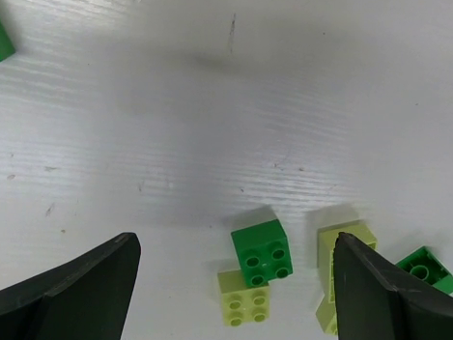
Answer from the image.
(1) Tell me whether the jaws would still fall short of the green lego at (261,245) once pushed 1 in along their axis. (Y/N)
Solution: Y.
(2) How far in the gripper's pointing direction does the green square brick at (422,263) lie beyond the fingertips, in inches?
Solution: Approx. 2.3 in.
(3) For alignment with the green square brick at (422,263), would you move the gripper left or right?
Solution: Right.
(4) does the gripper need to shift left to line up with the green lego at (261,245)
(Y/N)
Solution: N.
